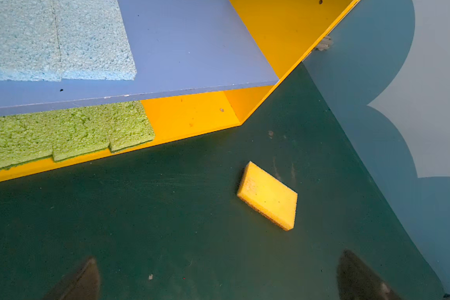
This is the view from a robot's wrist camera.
<question>Which direction, right or left, takes the gripper farther from the orange sponge?</question>
<answer>left</answer>
<question>Given that the orange sponge won't move, must the blue board at (195, 50) go left or right to reach it?</question>
<answer>right</answer>
<question>In the image, going from the orange sponge to the blue board at (195, 50), is the direction up or down?</question>
<answer>up</answer>
